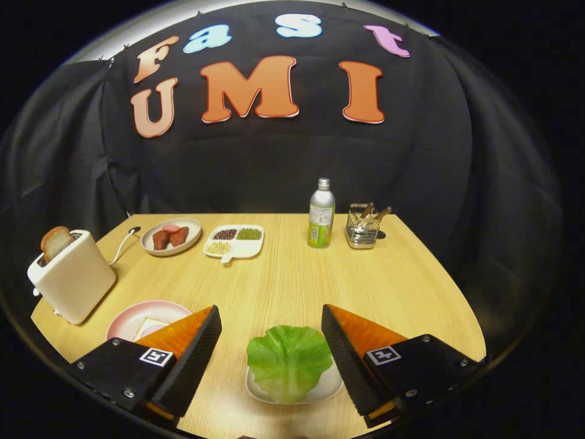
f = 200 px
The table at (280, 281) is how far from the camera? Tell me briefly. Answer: That's 39.7 centimetres.
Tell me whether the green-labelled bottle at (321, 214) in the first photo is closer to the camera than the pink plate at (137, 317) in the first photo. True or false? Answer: False
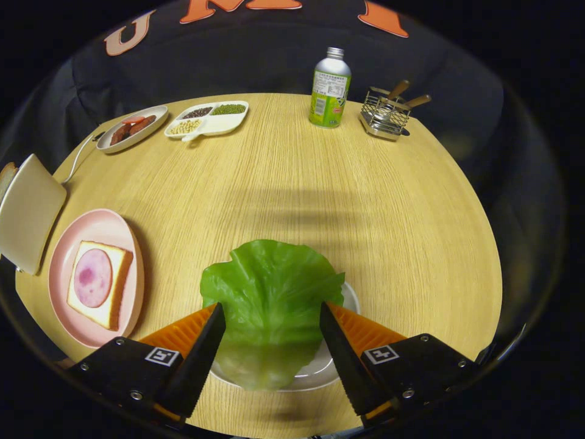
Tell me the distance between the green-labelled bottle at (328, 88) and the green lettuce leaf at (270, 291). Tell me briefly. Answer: Straight line: 32.8 centimetres.
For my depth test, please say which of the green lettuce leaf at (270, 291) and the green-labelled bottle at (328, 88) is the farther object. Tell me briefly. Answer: My answer is the green-labelled bottle.
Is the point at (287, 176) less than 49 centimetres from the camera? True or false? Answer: True
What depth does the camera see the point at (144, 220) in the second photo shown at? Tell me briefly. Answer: About 20.3 centimetres from the camera.
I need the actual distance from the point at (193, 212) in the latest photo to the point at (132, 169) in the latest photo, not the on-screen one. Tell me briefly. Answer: ~19.2 centimetres
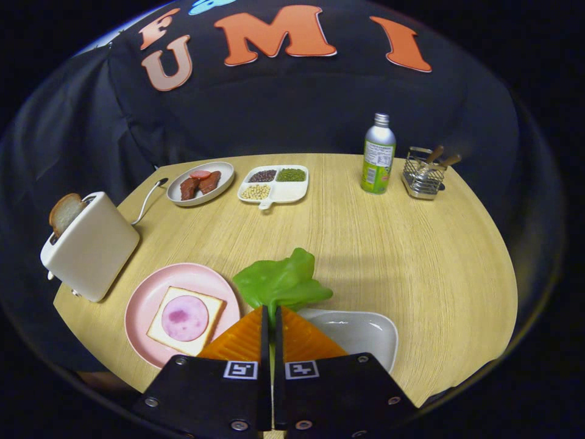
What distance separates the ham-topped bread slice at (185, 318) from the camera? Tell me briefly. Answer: Approximately 20.1 centimetres.
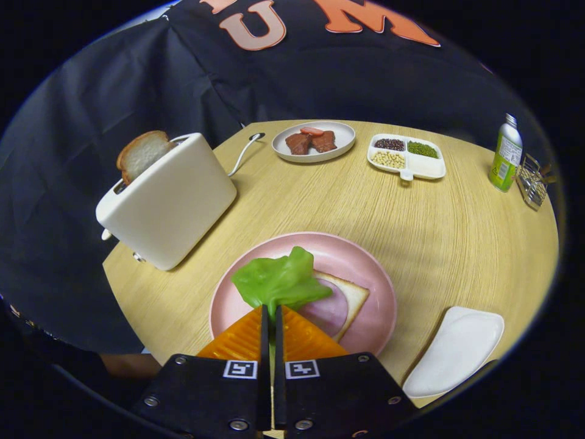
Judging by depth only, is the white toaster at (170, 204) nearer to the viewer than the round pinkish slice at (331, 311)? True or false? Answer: False
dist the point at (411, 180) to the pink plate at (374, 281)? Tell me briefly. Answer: Straight line: 22.4 centimetres.
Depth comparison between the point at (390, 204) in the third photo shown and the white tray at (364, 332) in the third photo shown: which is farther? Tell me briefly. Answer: The point at (390, 204) in the third photo shown is more distant.
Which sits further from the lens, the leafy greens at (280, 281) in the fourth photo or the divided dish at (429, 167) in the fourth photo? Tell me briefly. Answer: Farther: the divided dish
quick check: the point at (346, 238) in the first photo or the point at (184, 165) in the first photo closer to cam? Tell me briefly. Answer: That would be the point at (346, 238) in the first photo.
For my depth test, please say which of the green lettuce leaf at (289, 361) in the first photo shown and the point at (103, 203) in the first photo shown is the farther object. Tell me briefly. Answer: That's the point at (103, 203) in the first photo shown.
